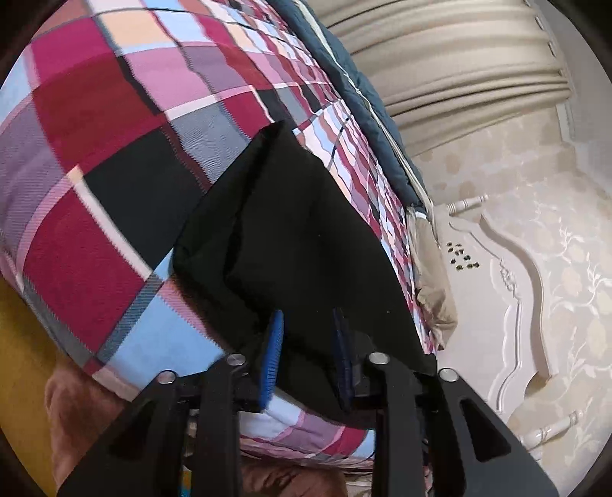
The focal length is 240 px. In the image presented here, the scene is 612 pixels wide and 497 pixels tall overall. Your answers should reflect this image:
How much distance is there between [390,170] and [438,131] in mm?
991

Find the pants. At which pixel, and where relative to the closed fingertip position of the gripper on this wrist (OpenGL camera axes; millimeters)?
[290,237], offset (-11, 48, -41)

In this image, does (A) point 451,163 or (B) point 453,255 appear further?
(A) point 451,163

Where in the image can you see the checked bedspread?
(95, 160)

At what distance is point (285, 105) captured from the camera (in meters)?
0.268

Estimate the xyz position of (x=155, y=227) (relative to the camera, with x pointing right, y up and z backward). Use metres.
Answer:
(-0.078, 0.014, -0.103)

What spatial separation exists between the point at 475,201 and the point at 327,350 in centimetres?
183.5

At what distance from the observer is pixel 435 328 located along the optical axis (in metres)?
0.813

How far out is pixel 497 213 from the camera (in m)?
1.213

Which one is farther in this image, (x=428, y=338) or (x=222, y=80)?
(x=428, y=338)

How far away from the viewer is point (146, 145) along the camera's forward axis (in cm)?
10.0

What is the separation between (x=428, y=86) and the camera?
118.0 centimetres

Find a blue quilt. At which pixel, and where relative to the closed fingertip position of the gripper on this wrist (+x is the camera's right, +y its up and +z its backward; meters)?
[367,99], offset (0.253, 0.678, -0.663)

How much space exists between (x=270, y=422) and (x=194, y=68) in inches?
11.45

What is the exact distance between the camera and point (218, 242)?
5.10 inches

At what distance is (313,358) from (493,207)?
1810mm

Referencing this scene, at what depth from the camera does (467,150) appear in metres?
1.418

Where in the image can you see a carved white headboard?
(508, 268)

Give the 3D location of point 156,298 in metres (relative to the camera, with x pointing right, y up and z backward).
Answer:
(-0.075, -0.022, -0.098)

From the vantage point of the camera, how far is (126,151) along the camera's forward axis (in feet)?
0.292

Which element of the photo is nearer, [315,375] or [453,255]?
[315,375]
